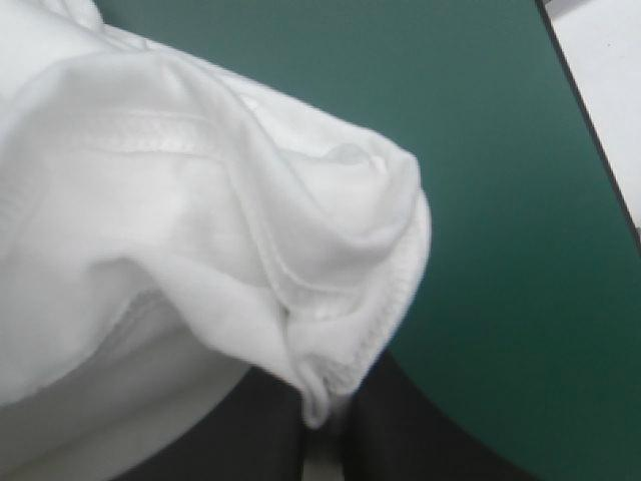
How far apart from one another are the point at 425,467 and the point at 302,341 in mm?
43

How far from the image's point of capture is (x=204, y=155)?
0.423 feet

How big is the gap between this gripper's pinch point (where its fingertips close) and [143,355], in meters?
0.045

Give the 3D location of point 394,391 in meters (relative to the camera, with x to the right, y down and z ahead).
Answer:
(0.013, 0.029, 0.083)

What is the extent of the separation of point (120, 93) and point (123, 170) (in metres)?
0.019

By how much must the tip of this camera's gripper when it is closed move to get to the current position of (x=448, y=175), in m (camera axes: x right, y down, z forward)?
(0.041, -0.046, 0.040)

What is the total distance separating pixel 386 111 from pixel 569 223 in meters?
0.073

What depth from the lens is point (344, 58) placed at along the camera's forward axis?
0.515 ft

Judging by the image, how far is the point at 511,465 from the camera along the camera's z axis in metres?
0.063

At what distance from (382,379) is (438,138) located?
96 mm

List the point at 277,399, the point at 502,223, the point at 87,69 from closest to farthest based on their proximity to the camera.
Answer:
the point at 277,399 → the point at 87,69 → the point at 502,223

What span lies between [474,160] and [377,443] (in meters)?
0.116

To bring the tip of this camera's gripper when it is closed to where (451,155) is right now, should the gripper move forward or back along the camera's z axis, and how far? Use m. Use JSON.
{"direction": "forward", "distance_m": 0.040}

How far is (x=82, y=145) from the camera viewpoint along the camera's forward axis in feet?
0.413

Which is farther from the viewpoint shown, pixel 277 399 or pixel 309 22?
pixel 309 22

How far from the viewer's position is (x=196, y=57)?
15.1 cm

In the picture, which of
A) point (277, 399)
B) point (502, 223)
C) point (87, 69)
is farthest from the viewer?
point (502, 223)

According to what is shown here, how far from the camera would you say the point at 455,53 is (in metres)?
0.161

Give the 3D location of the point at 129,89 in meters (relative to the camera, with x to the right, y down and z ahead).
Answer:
(-0.048, -0.032, 0.125)

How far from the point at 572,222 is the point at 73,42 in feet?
0.528

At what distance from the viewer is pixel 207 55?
0.501 ft

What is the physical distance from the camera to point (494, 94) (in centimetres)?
16.3

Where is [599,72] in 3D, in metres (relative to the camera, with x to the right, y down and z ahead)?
(0.097, -0.050, 0.173)

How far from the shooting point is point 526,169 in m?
0.166

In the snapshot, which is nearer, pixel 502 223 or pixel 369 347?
pixel 369 347

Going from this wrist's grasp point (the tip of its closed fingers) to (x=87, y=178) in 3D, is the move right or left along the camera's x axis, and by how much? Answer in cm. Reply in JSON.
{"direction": "left", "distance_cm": 6.0}

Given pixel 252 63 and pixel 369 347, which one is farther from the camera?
pixel 252 63
